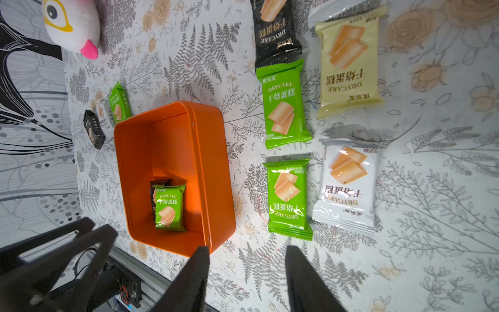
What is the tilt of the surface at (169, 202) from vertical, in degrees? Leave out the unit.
65
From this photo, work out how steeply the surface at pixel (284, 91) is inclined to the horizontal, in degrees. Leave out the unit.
2
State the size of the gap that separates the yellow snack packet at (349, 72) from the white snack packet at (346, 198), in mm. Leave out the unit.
20
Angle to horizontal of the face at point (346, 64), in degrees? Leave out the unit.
2
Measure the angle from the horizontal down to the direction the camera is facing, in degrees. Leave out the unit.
60
